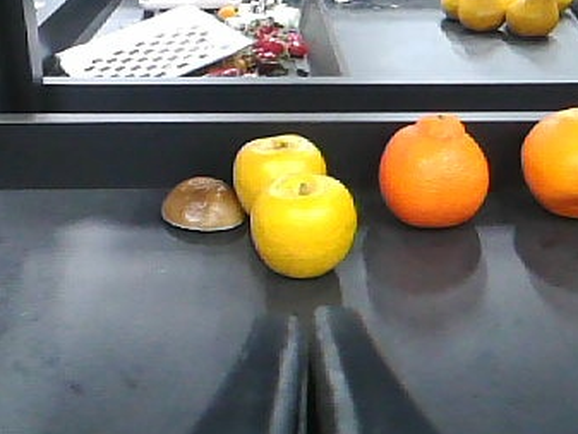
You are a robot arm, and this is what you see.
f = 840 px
| the small brown half-shell width, estimated (centimetres) | 6.7 |
